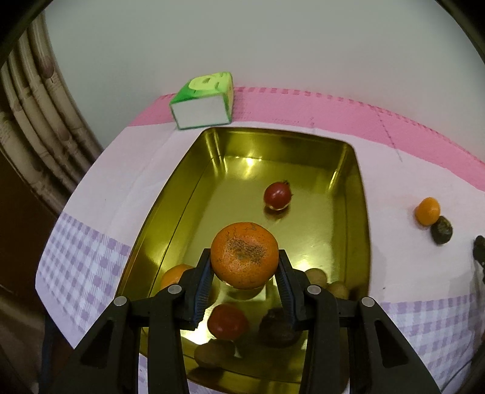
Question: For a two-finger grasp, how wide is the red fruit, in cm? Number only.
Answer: 2.9

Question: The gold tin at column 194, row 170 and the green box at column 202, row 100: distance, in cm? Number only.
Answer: 13.8

